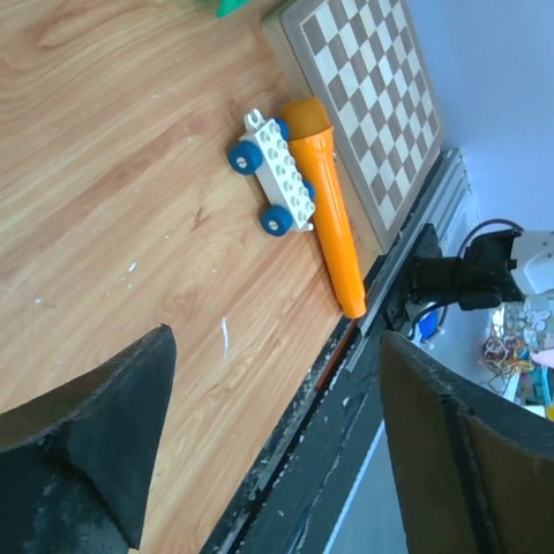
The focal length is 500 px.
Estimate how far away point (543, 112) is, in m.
0.779
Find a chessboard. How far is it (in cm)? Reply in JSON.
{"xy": [343, 40], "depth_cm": 52.6}
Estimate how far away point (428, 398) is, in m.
0.099
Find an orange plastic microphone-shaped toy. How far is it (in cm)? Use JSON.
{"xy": [305, 115], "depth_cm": 45.1}
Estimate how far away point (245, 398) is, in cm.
43.8
